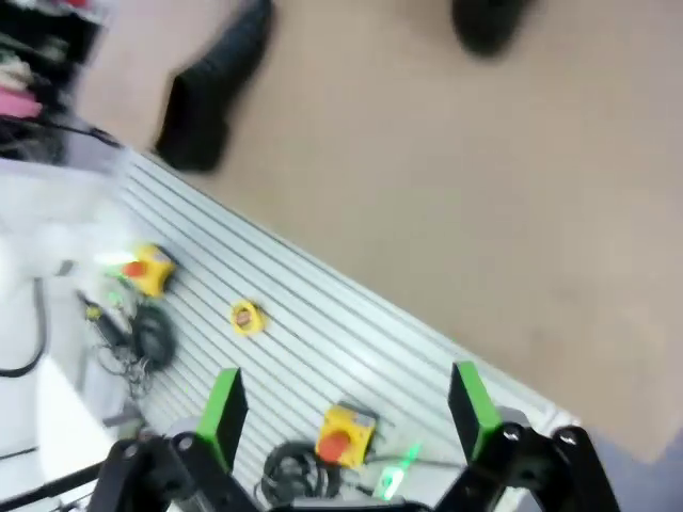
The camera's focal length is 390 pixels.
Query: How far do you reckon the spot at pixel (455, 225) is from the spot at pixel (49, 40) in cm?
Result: Around 170.1 cm, point to point.
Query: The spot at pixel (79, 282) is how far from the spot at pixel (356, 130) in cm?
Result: About 67.6 cm, straight-line.
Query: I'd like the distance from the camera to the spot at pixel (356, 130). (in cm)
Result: 43.8 cm from the camera.
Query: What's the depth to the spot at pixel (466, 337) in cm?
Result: The depth is 40.1 cm.
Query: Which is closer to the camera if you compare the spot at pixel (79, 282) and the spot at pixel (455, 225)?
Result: The spot at pixel (455, 225) is closer.
